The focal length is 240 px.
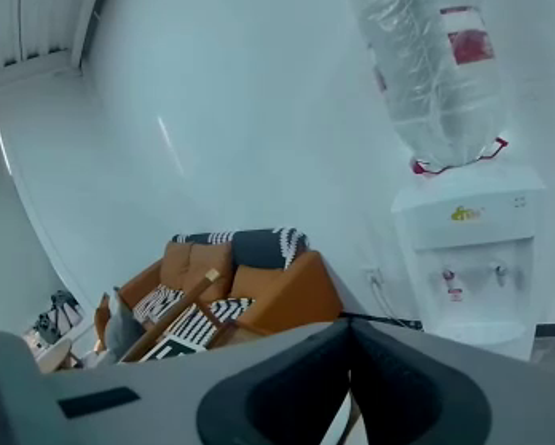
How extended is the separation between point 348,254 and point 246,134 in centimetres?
68.9

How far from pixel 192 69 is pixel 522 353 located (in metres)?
1.697

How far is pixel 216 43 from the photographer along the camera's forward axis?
0.914 meters

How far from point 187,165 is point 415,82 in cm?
142.6

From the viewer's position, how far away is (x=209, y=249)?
5.197 ft

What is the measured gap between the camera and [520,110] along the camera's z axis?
350 millimetres

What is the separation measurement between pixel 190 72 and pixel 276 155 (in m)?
0.658

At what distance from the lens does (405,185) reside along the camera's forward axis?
0.483 metres

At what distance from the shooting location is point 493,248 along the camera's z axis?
34.2 cm

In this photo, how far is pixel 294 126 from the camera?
2.815 ft

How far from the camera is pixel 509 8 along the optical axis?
25.3 cm

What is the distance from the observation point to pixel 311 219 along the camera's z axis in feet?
3.416

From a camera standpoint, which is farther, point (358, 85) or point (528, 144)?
point (358, 85)

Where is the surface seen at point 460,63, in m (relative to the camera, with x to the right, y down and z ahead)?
(0.281, -0.264, 0.265)

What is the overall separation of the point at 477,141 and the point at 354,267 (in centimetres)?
77.4

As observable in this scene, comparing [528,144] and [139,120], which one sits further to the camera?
[139,120]

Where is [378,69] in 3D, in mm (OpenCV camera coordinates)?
(186, -309, 394)

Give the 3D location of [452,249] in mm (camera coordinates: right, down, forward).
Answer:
(347, 62, 401)

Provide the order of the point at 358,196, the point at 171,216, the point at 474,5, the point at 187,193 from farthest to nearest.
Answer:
the point at 171,216 → the point at 187,193 → the point at 358,196 → the point at 474,5

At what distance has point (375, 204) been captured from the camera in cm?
79.3

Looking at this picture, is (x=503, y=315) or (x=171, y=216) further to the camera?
(x=171, y=216)

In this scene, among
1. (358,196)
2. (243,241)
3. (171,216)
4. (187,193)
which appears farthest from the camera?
(171,216)

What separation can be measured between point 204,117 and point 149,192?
51.00 inches
